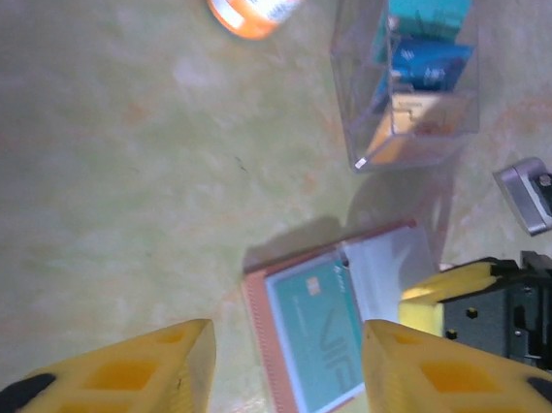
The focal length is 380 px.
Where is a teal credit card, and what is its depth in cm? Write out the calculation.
Pixel: (318, 326)
Opposite edges: (303, 263), (338, 406)
Span in pixels = sqrt((338 - 303)**2 + (406 - 263)**2) = 147 px
Physical span ~ 9.6 cm
Depth = focal length * physical span / span in pixels = 380 * 9.6 / 147 = 24.8 cm
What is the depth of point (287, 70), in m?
0.276
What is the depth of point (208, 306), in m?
0.224
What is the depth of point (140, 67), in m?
0.223
